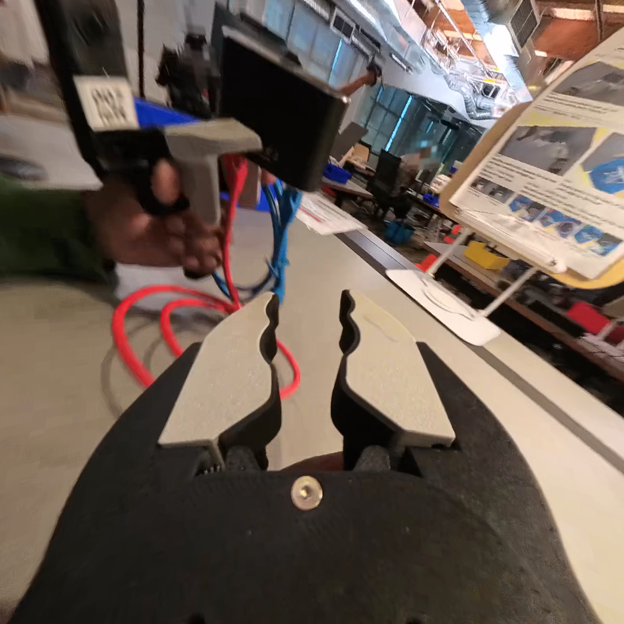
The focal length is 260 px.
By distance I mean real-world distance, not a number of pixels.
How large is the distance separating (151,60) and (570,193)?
6111 mm

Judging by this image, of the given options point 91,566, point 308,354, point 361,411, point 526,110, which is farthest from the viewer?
point 526,110

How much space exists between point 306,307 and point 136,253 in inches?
7.97

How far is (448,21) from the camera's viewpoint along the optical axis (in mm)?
4676

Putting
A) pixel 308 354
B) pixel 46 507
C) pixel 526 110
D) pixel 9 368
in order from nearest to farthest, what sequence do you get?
pixel 46 507, pixel 9 368, pixel 308 354, pixel 526 110

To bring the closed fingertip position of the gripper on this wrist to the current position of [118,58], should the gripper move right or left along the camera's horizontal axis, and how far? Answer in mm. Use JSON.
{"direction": "left", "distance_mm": 142}

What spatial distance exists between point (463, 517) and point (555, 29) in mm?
6732

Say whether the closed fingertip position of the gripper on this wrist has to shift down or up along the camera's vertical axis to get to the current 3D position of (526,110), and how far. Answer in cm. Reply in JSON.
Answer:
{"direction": "up", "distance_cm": 36.7}

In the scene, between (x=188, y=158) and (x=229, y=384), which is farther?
(x=188, y=158)

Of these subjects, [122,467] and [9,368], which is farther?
[9,368]

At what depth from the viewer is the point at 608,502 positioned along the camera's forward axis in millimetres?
285

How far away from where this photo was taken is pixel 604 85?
43.7 cm

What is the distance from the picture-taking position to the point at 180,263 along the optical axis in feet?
0.82

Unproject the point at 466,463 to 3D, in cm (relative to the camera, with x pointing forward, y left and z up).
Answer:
(5.8, -3.4, -3.4)

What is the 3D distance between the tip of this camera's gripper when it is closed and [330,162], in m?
3.13

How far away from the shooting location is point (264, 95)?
0.462ft

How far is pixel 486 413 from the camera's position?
0.07 m

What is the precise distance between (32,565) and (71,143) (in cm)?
65.6

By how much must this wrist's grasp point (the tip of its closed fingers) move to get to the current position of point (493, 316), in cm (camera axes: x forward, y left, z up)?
(144.2, -110.1, -3.5)

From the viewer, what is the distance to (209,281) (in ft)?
1.09

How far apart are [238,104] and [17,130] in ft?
1.93

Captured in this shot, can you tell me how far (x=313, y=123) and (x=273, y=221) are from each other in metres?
0.07

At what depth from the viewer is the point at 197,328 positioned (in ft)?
0.87

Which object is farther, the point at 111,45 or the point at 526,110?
the point at 526,110

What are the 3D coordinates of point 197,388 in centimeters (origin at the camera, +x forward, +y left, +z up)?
(7.6, 3.3, -2.2)

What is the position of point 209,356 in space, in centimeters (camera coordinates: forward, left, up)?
(8.7, 3.4, -1.5)

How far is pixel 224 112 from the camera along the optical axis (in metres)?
0.15
